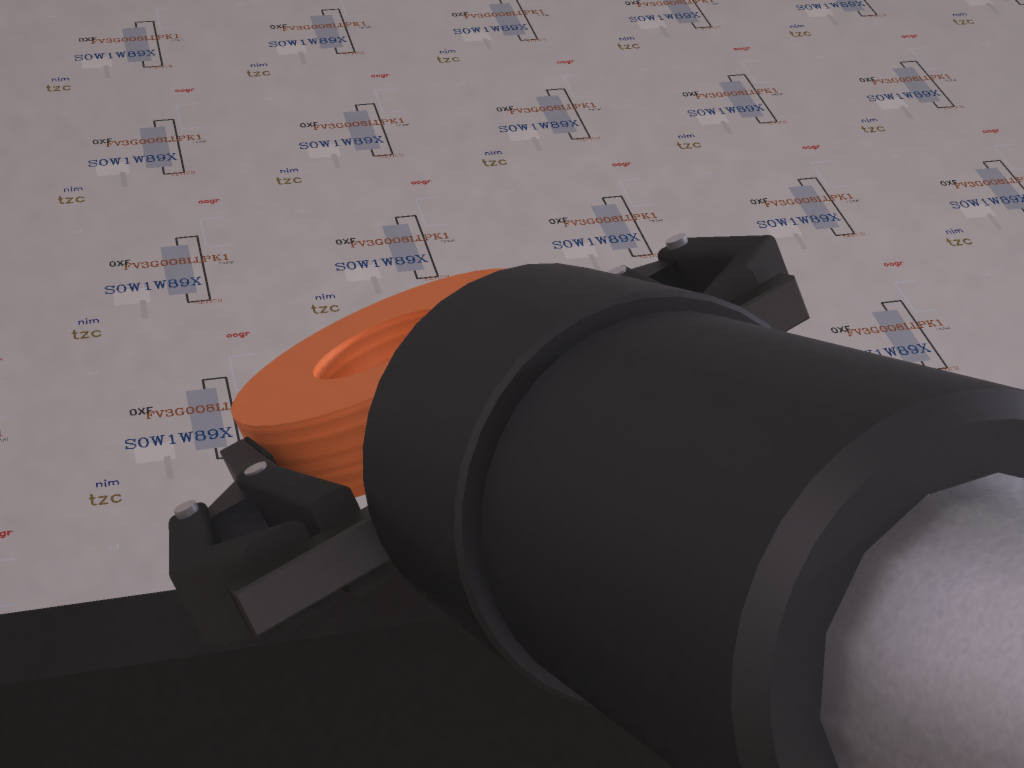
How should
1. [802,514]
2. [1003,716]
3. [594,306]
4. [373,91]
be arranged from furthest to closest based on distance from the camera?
[373,91] > [594,306] > [802,514] > [1003,716]

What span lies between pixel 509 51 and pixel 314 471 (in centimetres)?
224.9

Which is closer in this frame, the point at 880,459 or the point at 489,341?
the point at 880,459

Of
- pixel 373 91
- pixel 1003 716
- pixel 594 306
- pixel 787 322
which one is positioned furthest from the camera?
pixel 373 91

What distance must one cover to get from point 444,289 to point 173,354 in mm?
1610

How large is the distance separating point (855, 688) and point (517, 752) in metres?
0.25

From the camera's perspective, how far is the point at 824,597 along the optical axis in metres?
0.18

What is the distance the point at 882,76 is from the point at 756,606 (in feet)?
8.12

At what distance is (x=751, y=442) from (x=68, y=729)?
22.6cm

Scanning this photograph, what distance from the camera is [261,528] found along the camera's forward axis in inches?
12.83

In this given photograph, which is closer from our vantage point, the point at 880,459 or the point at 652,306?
the point at 880,459

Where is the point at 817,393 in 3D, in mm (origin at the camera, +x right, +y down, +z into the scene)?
(36, 1, 200)

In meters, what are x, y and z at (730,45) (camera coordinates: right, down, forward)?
(0.330, -0.511, 2.597)

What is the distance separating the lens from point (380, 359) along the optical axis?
0.39 m

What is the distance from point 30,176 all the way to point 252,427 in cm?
196.1

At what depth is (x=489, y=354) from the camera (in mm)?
261

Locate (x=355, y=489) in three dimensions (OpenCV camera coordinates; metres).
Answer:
(-0.032, 0.021, 0.349)

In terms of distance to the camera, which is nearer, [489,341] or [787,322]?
[489,341]

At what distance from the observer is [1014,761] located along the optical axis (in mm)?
156

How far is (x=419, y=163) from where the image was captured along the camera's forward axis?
229.5 cm

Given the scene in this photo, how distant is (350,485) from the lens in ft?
1.14

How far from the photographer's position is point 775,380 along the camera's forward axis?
0.684 ft

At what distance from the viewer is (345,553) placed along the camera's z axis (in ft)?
0.97
